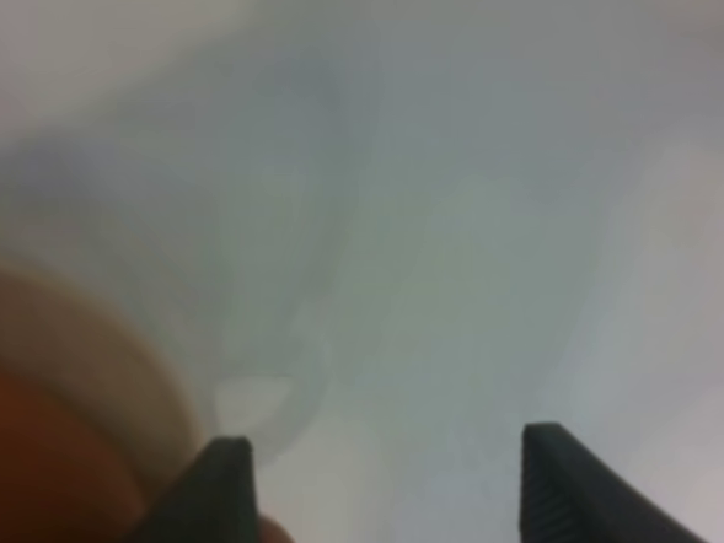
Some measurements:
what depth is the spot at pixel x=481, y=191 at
About 7.7 in.
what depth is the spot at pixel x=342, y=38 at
About 7.0 in.
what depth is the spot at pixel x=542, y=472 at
About 4.1 in.
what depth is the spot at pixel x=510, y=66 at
About 7.7 in.
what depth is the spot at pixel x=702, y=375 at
About 8.8 in.
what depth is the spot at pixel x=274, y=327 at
About 7.2 in.
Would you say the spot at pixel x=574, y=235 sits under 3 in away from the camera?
No.
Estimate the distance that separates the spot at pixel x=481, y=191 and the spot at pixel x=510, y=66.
About 1.3 in.
